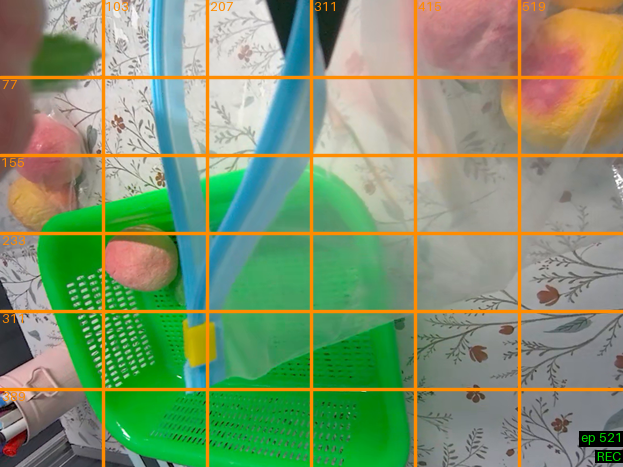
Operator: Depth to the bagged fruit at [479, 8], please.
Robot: 21.4cm.
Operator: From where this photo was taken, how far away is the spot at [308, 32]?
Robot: 8.1cm.
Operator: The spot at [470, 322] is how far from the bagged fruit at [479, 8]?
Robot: 22.5cm.
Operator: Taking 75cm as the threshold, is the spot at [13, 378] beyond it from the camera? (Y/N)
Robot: N.
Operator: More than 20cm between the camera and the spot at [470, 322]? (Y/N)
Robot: Y.
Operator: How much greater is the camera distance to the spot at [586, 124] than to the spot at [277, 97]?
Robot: 15.5cm.
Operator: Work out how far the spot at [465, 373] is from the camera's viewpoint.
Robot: 35.0cm.
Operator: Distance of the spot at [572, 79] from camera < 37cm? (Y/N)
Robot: Y.
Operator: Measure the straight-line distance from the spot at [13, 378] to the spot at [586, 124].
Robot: 66.8cm.
